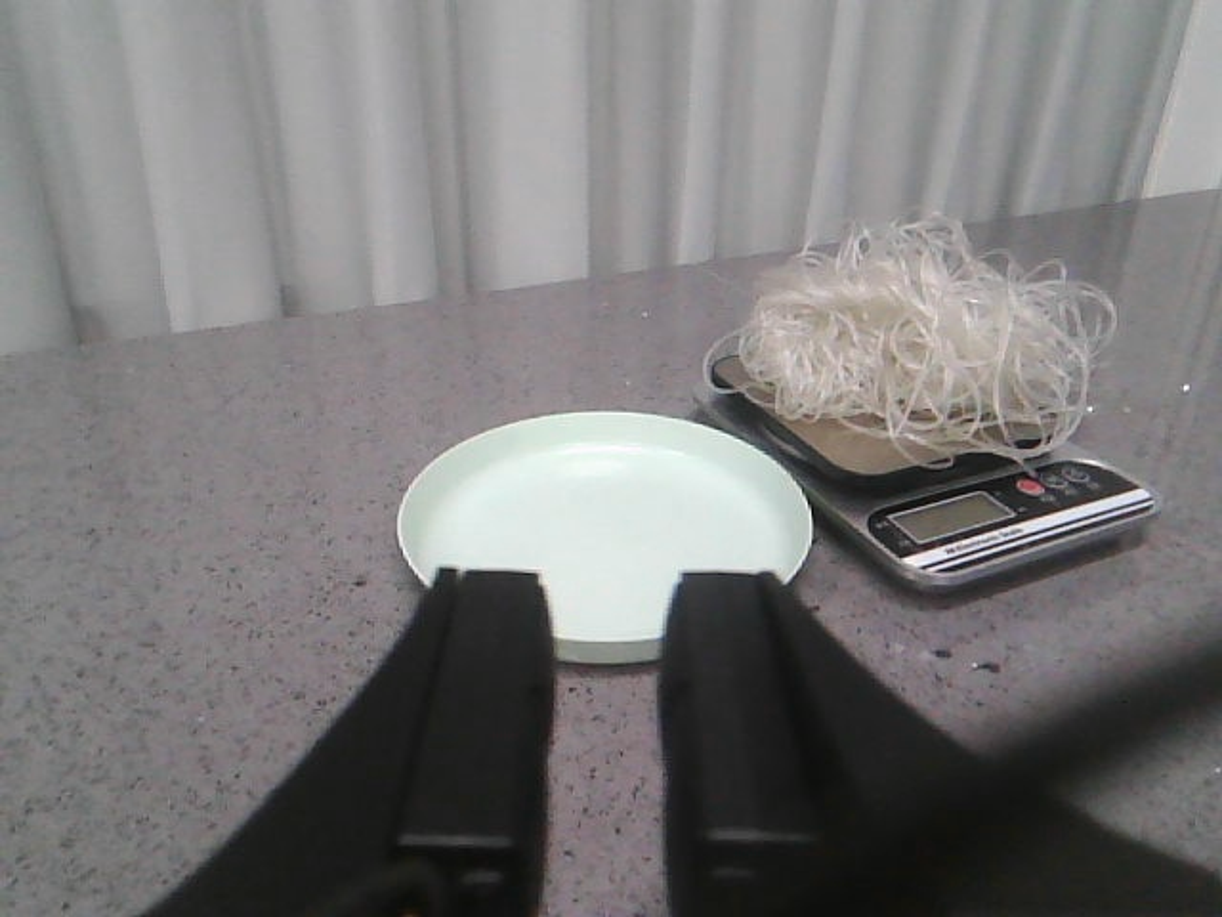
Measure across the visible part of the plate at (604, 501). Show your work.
Real span ≈ 17.8 cm
Edge pixels: (400, 537), (810, 537)
Span in pixels = 810 - 400 = 410 px
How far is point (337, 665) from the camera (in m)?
0.359
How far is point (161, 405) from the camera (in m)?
0.559
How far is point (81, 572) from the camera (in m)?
0.411
